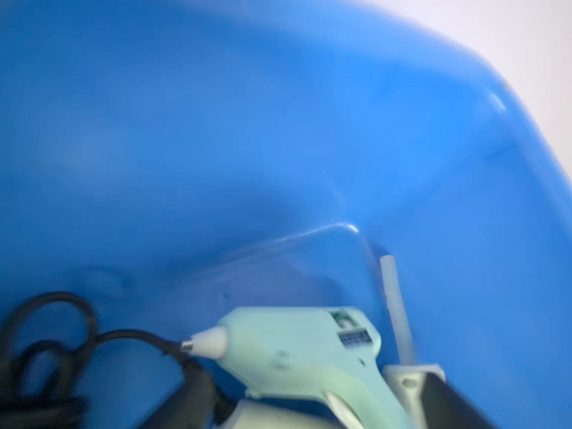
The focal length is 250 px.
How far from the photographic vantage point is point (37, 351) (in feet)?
0.353

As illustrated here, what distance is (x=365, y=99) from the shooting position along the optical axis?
0.098 m

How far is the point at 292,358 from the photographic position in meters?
0.099

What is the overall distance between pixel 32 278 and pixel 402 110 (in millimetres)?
160

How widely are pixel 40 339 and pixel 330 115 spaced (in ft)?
0.484

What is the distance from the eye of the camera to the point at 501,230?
13.7 cm

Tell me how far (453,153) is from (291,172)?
4.05 inches

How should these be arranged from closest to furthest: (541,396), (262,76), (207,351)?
(262,76), (207,351), (541,396)

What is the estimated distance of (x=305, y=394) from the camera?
0.100m

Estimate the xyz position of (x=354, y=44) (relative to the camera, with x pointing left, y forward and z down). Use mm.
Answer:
(-22, 81, -49)

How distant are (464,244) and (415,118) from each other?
0.294 feet

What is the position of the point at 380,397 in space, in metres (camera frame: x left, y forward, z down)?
(-0.038, 0.094, 0.070)

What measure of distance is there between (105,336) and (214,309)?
49 mm

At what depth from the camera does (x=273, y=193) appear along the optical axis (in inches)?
4.89

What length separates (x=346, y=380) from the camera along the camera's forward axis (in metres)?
0.098

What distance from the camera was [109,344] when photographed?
0.397 ft

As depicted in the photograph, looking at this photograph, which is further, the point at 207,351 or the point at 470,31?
the point at 470,31

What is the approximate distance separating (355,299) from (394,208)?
0.072 meters

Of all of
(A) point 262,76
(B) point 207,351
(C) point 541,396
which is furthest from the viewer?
(C) point 541,396

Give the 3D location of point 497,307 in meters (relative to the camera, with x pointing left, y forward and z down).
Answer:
(-0.131, 0.139, 0.054)

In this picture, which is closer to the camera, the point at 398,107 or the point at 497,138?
the point at 398,107

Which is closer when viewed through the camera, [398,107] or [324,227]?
[398,107]

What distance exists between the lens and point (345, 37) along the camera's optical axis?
3.09 inches
